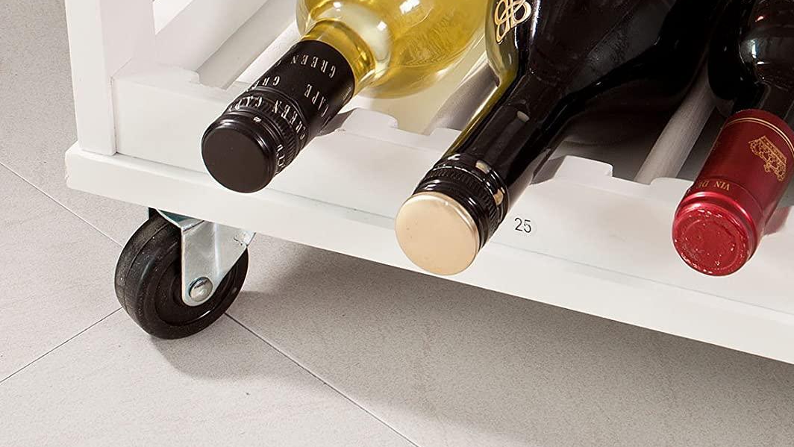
Q: From where this photo was taken, how far away is the black bottle cap at pixel (277,116)? A rough figure will do.
A: 66 cm
Q: From where this photo was taken, how far away is point (457,236)? A rough figure will do.
A: 62 cm
Q: From where this photo was taken, how far away is point (140,44)? A rough figure will do.
A: 77 cm
